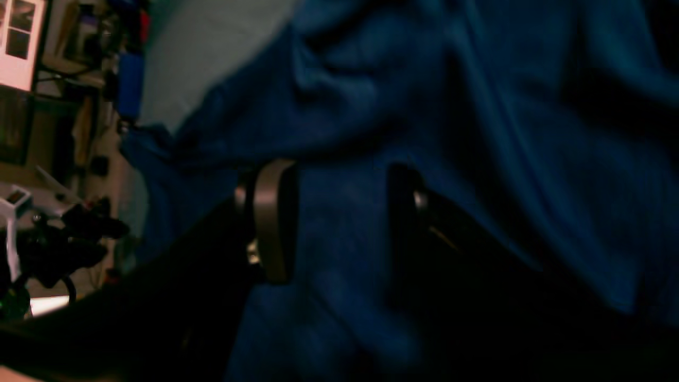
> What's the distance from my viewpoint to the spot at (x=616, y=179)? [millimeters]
roughly 88 mm
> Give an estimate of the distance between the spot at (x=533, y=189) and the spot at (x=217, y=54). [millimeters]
roughly 330 mm
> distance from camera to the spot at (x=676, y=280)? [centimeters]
roughly 7.7 cm
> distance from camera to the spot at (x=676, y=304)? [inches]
roughly 3.0 in
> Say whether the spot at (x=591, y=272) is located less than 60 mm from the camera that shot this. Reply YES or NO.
NO
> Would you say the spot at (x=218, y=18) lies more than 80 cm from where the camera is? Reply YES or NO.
NO
